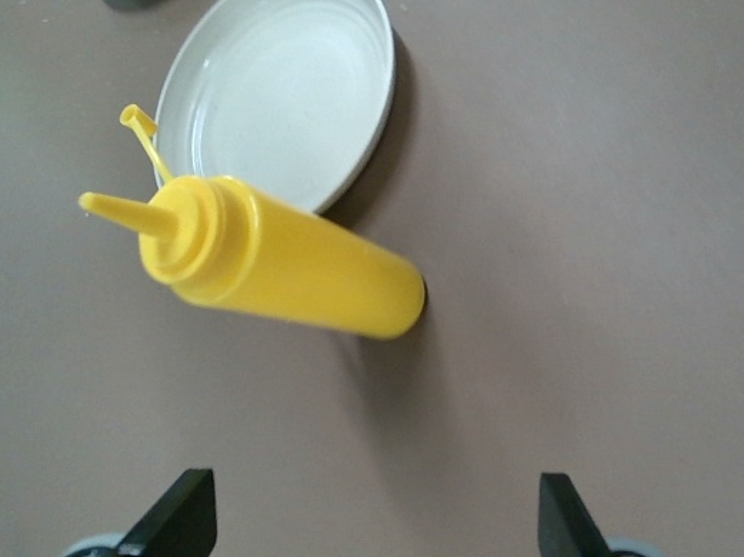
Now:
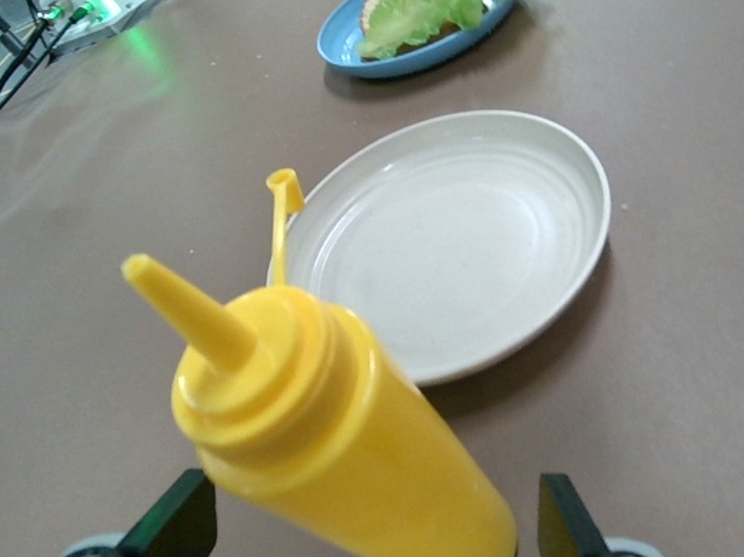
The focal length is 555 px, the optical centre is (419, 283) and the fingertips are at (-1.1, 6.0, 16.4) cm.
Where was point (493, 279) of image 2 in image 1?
[332, 113]
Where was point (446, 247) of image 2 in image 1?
[287, 106]
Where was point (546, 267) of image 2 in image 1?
[365, 84]
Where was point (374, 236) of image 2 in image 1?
[228, 124]
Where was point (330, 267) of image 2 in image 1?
[207, 167]
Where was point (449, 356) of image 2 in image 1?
[327, 187]
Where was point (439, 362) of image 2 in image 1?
[322, 194]
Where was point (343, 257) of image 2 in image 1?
[213, 154]
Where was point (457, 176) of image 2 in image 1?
[267, 42]
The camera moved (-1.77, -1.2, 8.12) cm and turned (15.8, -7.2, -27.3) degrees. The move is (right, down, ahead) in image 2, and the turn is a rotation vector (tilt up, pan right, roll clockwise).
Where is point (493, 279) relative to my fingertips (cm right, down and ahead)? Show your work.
In image 1: (332, 113)
Lens distortion: small
Corrected for the turn = (332, 113) rotated by (-15.8, 7.2, 27.3) degrees = (451, 263)
Parallax in x = 451 - 493 = -42 px
Pixels from centre = 451 - 419 = 32 px
Depth = (focal length × move right - pixels from centre × move ahead) / parallax = (555 × (-1.77) - 32 × 8.12) / (-42) = (-982.35 - 259.84) / (-42) = -1242.19 / (-42) = 29.6 cm
Right of the camera = (x - centre x) × depth / focal length = (493 - 419) × 29.6 / 555 = 3.9 cm
Down from the camera = (y - centre y) × depth / focal length = (279 - 283) × 29.6 / 555 = -0.2 cm
From the fingertips = (right, down, depth) - fingertips = (3.9, -0.2, 29.6) - (-1.1, 6.0, 16.4) = (5.0, -6.2, 13.2) cm
If I closed now, would that point be between the fingertips? no
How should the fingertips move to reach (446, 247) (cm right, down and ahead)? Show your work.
In image 1: (287, 106)
Lens distortion: small
Corrected for the turn = (287, 106) rotated by (-15.8, 7.2, 27.3) degrees = (416, 239)
Parallax in x = 416 - 446 = -30 px
Pixels from centre = 416 - 419 = -3 px
Depth = (focal length × move right - pixels from centre × move ahead) / parallax = (555 × (-1.77) - (-3) × 8.12) / (-30) = (-982.35 - (-24.36)) / (-30) = -957.99 / (-30) = 31.9 cm
Right of the camera = (x - centre x) × depth / focal length = (446 - 419) × 31.9 / 555 = 1.6 cm
Down from the camera = (y - centre y) × depth / focal length = (247 - 283) × 31.9 / 555 = -2.1 cm
From the fingertips = (right, down, depth) - fingertips = (1.6, -2.1, 31.9) - (-1.1, 6.0, 16.4) = (2.7, -8.1, 15.5) cm
If I closed now, would that point be between the fingertips? no
